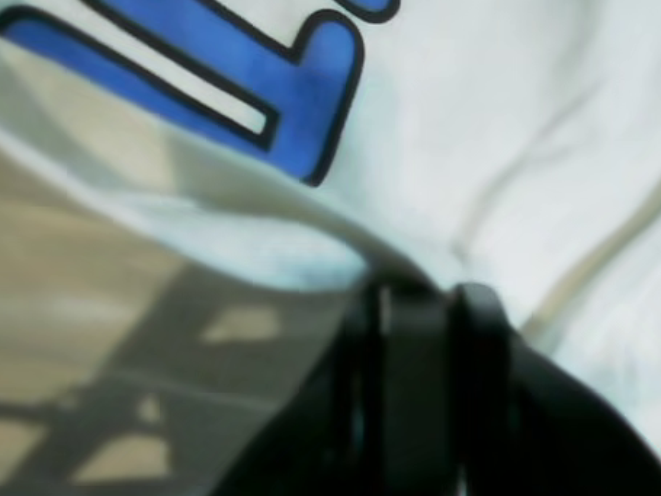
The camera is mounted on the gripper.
Prompt: From where this photo was taken, how far away is the point at x=526, y=169? Round it.
Response: around 24 centimetres

Prompt: how far away is the point at x=394, y=179 from the camera in this shot
Round it.
Response: around 22 centimetres

Prompt: Need to know the nearer one: the point at x=426, y=473 or the point at x=39, y=16.
Response: the point at x=426, y=473

Prompt: Say whether the point at x=512, y=293 is located less than 42 centimetres from the camera that shot this.
Response: yes

Prompt: depth of the point at x=372, y=125
Round it.
Response: around 23 centimetres

Prompt: Next, the distance between the point at x=39, y=16 and the point at x=526, y=169. Round it.
Response: around 13 centimetres

Prompt: What's the z-distance of the point at x=159, y=47 from the camera? Round it.
Response: around 21 centimetres

